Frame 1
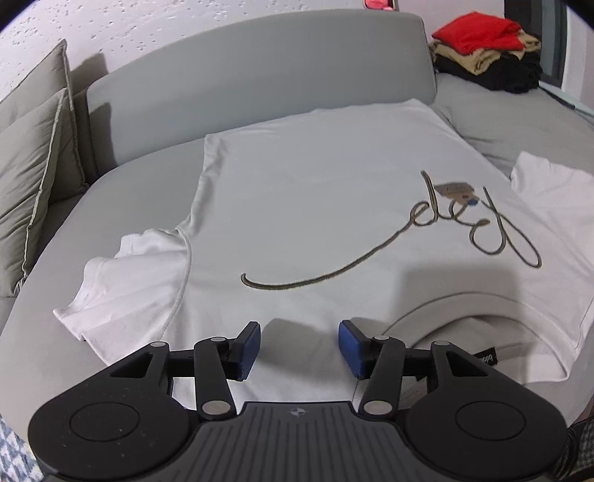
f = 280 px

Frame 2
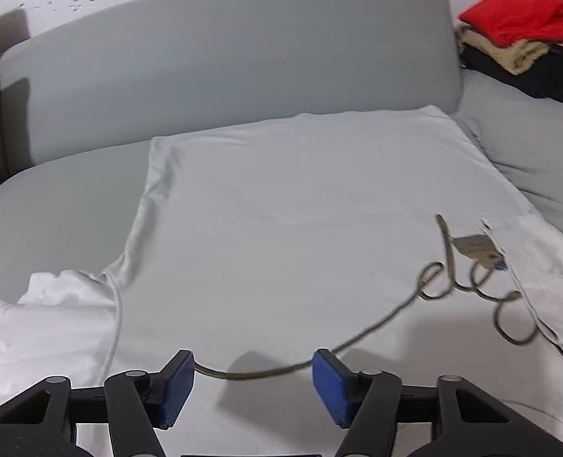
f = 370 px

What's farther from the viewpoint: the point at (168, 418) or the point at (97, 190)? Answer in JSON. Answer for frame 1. {"answer": "point at (97, 190)"}
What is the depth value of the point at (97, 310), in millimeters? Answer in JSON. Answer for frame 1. {"answer_mm": 199}
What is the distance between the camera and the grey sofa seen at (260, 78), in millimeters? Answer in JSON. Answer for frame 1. {"answer_mm": 477}
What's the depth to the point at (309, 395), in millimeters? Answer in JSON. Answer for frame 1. {"answer_mm": 146}
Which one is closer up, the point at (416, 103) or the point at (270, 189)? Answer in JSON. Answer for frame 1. {"answer": "point at (270, 189)"}
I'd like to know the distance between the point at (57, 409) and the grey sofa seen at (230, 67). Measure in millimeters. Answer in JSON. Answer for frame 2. {"answer_mm": 550}
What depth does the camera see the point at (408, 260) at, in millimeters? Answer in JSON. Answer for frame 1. {"answer_mm": 200}
